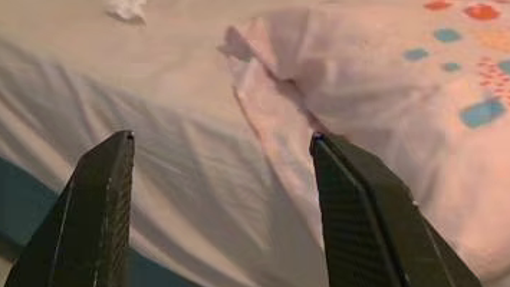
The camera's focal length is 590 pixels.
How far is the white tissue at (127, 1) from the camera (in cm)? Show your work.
Physical span ≈ 5.1 cm
Opposite edges: (109, 1), (147, 1)
Span in pixels = 147 - 109 = 38 px
Depth = focal length * physical span / span in pixels = 590 * 5.1 / 38 = 79.2 cm
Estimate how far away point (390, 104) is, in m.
0.538
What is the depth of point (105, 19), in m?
0.784
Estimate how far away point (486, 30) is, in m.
0.587
